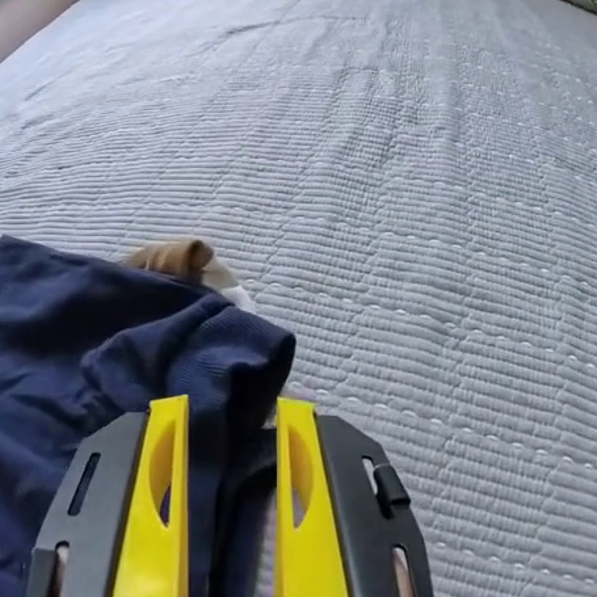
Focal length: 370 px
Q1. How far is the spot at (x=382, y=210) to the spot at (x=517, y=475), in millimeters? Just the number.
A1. 207

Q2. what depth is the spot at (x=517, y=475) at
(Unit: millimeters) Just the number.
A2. 177

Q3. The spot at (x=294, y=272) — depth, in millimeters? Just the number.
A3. 261

